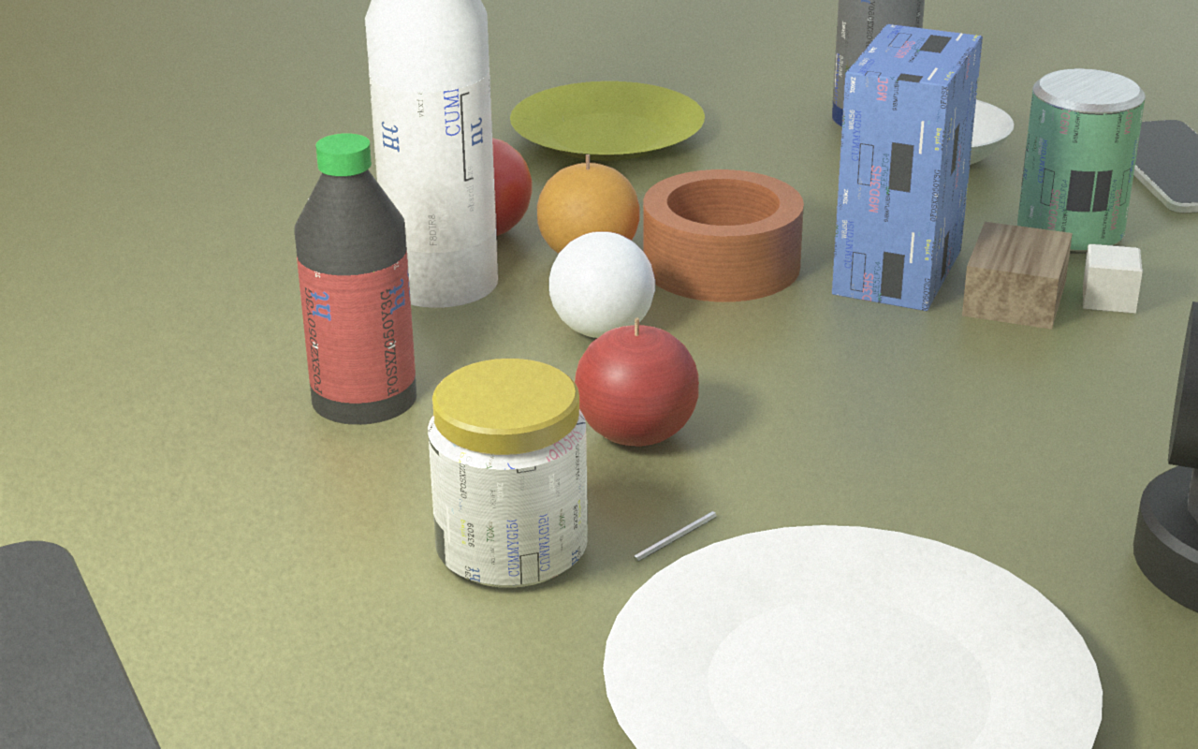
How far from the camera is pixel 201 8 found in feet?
5.672

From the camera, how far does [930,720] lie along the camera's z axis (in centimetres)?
83.4

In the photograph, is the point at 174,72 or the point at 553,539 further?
the point at 174,72

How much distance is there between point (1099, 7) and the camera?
1.711m

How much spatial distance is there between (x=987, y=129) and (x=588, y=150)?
0.311m

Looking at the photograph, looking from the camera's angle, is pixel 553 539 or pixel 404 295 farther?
pixel 404 295

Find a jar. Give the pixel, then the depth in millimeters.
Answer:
[508,472], 889 millimeters

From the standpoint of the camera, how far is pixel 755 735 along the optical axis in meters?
0.826

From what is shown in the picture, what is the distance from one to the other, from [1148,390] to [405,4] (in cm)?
50.6

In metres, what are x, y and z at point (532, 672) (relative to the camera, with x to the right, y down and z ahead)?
(-0.032, 0.143, 0.872)

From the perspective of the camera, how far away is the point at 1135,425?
3.487ft

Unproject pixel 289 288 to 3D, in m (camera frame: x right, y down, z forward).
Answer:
(-0.208, -0.058, 1.223)

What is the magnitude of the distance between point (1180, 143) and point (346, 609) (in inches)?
31.91

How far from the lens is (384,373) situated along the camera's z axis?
3.474 feet

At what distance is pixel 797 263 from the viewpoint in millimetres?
1225

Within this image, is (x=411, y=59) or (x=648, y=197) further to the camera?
(x=648, y=197)

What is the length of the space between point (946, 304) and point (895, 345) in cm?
6.9

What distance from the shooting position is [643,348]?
1016mm

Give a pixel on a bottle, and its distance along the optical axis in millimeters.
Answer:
(355, 290), 1027 millimeters
